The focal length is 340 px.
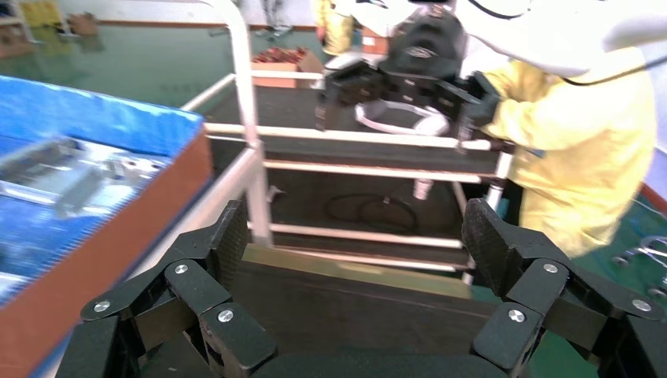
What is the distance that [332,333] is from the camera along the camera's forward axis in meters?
0.46

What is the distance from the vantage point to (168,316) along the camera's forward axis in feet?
0.33

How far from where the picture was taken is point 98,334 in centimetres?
8.0

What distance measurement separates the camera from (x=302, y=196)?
53.87 inches

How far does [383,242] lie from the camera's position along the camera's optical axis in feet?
3.72

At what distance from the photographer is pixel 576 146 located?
80.8 centimetres

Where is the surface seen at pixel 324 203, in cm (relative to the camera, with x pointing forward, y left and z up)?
(132.6, 3.9, -4.0)

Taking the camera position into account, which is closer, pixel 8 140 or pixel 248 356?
pixel 248 356

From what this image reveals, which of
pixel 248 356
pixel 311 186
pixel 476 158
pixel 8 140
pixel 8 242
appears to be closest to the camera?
pixel 248 356

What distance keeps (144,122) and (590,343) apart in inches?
18.08

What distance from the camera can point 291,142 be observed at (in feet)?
3.37

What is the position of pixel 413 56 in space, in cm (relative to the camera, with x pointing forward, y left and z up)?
(28.7, -6.6, 11.5)

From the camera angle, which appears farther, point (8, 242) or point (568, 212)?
point (568, 212)

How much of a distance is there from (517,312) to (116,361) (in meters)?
0.10

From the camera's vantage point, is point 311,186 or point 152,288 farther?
point 311,186

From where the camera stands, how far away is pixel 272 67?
139.5 centimetres

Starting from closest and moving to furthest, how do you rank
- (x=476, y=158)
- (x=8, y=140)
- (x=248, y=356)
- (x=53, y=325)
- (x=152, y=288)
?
(x=248, y=356)
(x=152, y=288)
(x=53, y=325)
(x=8, y=140)
(x=476, y=158)

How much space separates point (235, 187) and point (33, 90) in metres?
0.27

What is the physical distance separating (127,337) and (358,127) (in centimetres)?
98.9

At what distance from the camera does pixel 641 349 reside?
0.07 m

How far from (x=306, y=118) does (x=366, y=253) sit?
481 millimetres

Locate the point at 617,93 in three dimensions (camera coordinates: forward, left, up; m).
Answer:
(0.713, -0.596, 0.210)

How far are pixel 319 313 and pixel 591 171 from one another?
765 mm
